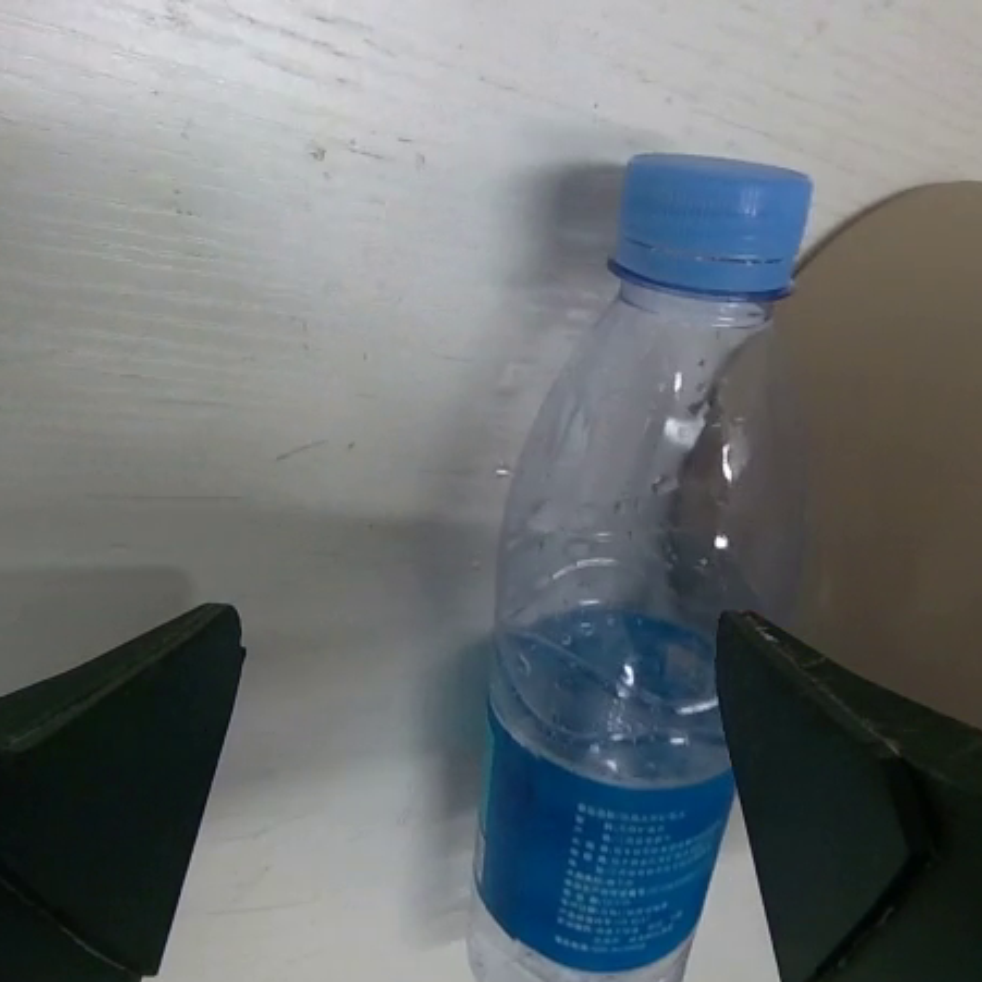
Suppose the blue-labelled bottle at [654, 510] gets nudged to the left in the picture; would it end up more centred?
yes
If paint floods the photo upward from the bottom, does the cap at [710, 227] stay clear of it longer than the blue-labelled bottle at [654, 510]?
yes
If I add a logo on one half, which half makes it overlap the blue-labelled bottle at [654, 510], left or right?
right
